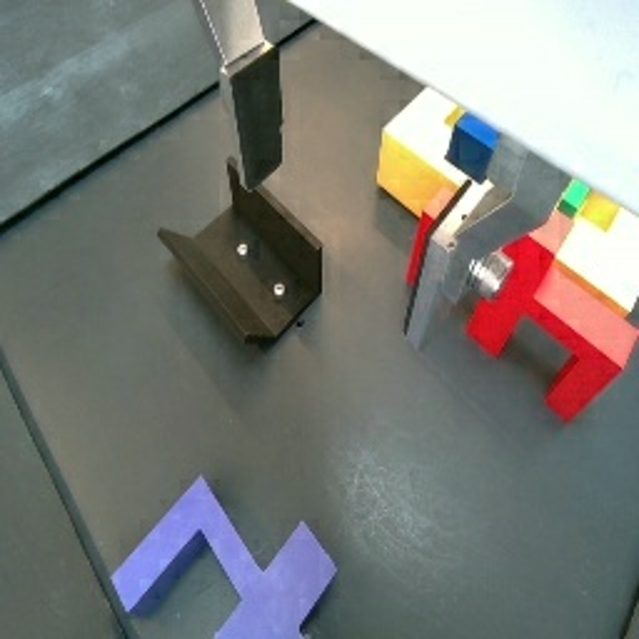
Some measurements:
Straight-line distance, the black fixture at pixel (245, 270) to the red cross-shaped block at pixel (557, 305): 0.25 metres.
Straight-line distance, the spot at pixel (68, 121) to the spot at pixel (458, 482): 0.46 metres.
Straight-line distance, the spot at pixel (190, 585) to the spot at pixel (63, 537): 0.09 metres.
Straight-line distance, the spot at pixel (495, 203) to the spot at pixel (101, 545): 0.29 metres.
The depth of the black fixture at pixel (245, 270) is 0.36 metres.
From the camera's viewpoint, the farther of the spot at pixel (68, 121) and the red cross-shaped block at pixel (557, 305) is the spot at pixel (68, 121).
Depth comparison of the spot at pixel (495, 203) and the spot at pixel (101, 545): the farther is the spot at pixel (101, 545).
The depth of the spot at pixel (63, 537) is 0.25 metres.
